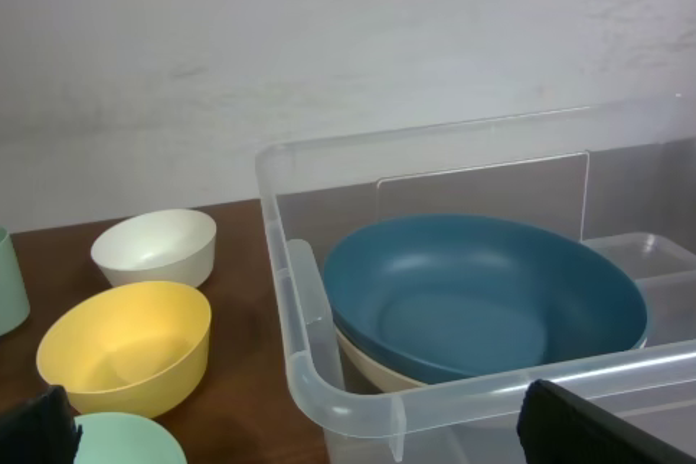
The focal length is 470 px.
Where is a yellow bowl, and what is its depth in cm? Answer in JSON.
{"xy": [123, 349], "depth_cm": 37.3}
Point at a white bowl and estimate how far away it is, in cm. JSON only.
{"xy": [154, 247], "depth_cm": 49.9}
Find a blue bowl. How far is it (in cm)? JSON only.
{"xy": [469, 294], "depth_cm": 36.5}
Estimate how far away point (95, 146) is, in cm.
58.1
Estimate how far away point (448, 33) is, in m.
0.576
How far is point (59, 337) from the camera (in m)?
0.331
